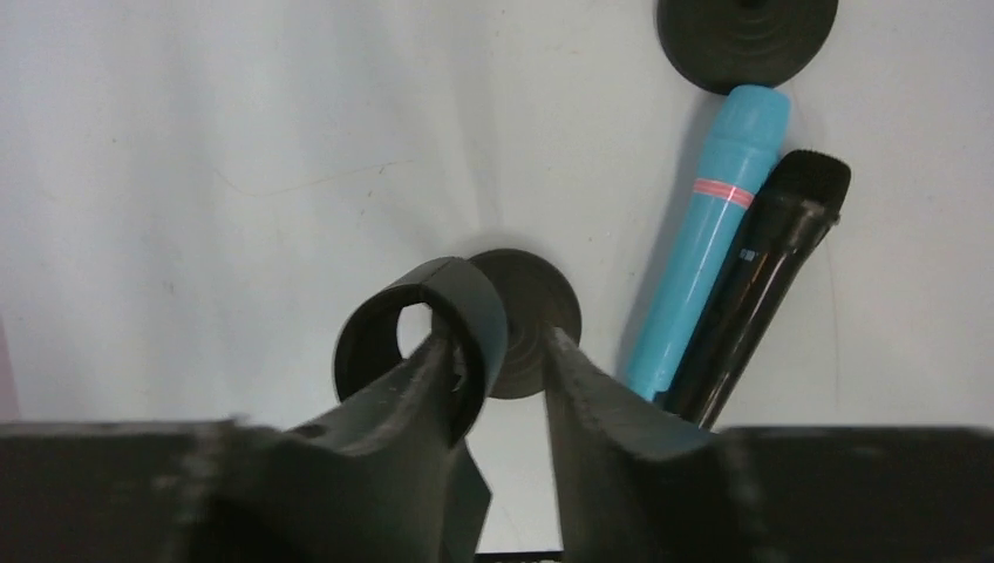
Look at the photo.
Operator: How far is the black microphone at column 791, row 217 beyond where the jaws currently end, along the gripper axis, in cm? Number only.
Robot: 14.0
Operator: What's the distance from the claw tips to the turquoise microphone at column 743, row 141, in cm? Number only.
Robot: 23.4
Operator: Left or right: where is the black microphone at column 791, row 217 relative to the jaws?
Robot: right
